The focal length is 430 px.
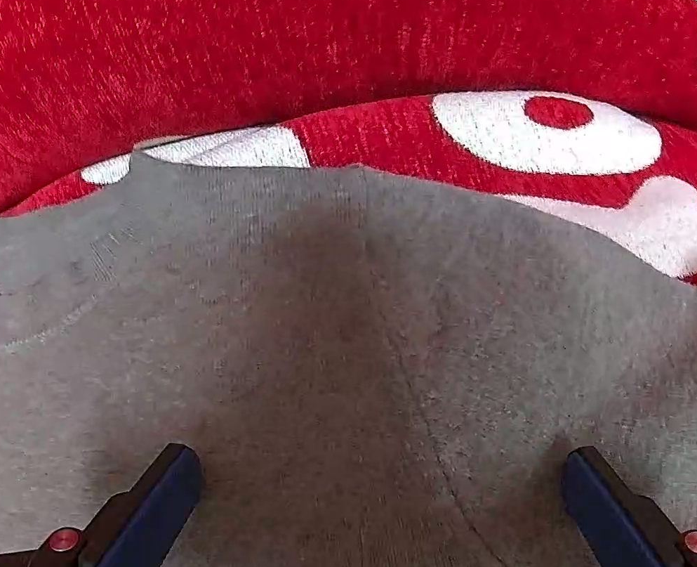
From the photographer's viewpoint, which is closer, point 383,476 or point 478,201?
point 383,476

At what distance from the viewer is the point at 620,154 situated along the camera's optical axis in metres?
0.172

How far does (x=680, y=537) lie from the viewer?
5.5 cm

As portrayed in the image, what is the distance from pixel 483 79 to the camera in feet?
0.586

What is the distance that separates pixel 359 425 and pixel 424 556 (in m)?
0.039

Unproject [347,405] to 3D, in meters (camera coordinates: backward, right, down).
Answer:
(-0.114, 0.000, 0.033)

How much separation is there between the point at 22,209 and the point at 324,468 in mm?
209

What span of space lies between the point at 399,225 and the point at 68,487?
0.137 metres

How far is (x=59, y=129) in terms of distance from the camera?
0.171 meters

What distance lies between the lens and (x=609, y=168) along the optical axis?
166mm

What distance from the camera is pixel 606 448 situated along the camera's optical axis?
0.326 feet

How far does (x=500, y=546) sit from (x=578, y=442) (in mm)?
36

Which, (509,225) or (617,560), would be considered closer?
(617,560)

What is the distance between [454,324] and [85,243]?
15.3 cm

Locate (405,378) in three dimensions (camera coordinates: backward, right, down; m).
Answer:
(-0.116, 0.015, 0.026)

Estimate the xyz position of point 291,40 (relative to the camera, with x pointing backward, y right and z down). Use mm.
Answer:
(-158, -25, -100)

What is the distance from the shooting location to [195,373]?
0.122 m

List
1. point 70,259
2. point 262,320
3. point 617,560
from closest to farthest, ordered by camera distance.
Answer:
point 617,560
point 262,320
point 70,259

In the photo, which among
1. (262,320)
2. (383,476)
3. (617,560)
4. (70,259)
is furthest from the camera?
(70,259)

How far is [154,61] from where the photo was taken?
0.155m

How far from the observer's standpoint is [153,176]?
172 millimetres

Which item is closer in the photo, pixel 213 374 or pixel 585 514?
pixel 585 514

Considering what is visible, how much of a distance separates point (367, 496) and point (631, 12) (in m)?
0.224
